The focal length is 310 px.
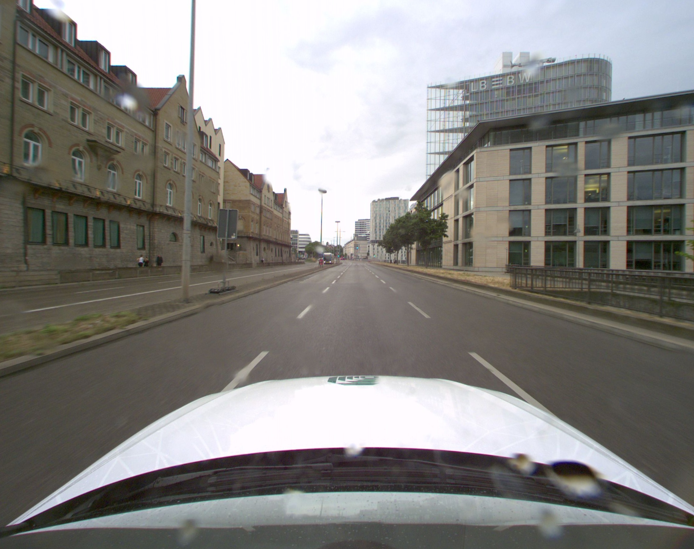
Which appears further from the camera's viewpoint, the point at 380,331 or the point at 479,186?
the point at 479,186

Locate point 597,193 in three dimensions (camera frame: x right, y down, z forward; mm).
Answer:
(29250, -9319, 35889)

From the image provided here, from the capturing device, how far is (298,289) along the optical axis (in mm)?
15970

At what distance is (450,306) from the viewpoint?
9785 millimetres

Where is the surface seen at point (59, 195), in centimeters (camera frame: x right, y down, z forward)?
(-1979, -537, 2138)

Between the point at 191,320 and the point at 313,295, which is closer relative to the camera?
the point at 191,320

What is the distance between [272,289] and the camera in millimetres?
16285

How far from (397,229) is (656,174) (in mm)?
34793

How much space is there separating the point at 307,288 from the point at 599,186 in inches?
1612

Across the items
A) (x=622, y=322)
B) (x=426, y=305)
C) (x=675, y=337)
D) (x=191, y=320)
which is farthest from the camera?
(x=426, y=305)

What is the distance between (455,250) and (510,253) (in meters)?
10.1

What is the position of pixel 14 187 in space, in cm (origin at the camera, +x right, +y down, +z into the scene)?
(-2000, -515, 1869)

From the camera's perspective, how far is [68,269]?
724 inches

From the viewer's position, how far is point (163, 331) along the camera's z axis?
6.78 m

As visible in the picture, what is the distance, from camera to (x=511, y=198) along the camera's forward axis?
37.3 metres

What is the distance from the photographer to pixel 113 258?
26.5 meters

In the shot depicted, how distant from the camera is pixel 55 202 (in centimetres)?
2154

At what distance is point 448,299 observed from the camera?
11605 mm

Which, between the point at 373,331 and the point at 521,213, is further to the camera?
the point at 521,213

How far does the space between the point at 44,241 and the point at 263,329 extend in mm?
23093

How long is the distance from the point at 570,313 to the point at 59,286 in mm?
23279

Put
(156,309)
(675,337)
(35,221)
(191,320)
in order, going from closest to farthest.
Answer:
(675,337) → (191,320) → (156,309) → (35,221)

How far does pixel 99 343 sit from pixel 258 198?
209ft
